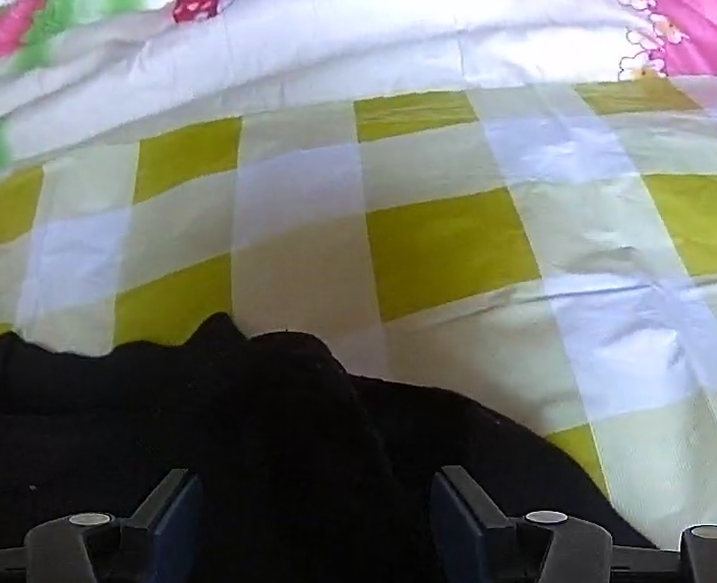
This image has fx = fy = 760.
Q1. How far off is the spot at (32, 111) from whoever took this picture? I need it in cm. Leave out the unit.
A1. 43.1

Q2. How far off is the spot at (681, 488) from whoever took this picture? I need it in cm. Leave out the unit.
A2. 17.7

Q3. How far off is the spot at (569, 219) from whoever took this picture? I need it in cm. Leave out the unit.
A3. 26.5

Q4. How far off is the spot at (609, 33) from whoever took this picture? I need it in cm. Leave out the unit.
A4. 37.6

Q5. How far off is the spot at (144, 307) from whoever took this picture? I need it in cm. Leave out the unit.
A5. 29.4

